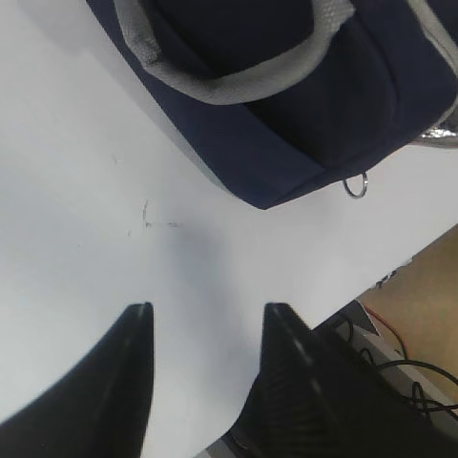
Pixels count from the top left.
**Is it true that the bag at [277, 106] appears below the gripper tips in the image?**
no

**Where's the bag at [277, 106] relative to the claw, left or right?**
right

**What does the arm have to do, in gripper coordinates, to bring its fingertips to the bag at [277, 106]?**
right 1.5 inches; up 1.5 inches; forward 6.6 inches

